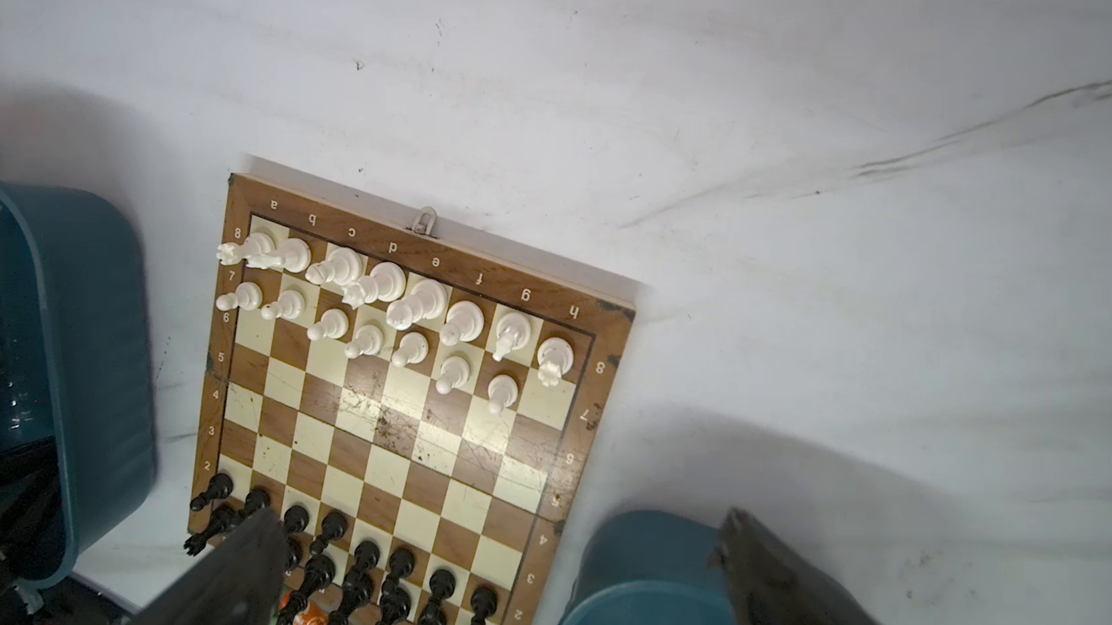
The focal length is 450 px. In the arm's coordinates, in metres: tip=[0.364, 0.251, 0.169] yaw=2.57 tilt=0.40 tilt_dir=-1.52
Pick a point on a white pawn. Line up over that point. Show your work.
White pawn: pixel (245, 297)
Where the gripper would land: (558, 348)
Gap right in the image ≈ -0.183 m
Gap up in the image ≈ 0.016 m
Image right, in the arm's axes = (cos(yaw), sin(yaw)) = (cos(2.57), sin(2.57)) = (-0.841, 0.541)
Image up, in the arm's axes = (-sin(yaw), cos(yaw)) = (-0.541, -0.841)
Move = gap right × image right + gap up × image up = -0.183 × (-0.841, 0.541) + 0.016 × (-0.541, -0.841) = (0.145, -0.112) m
Goal = tip + move = (0.364, 0.251) + (0.145, -0.112) = (0.509, 0.139) m
Length of the move = √(0.145² + (-0.112)²) = 0.183 m
Lined up before moving (within 0.02 m)? 0.183 ≥ 0.02, so no
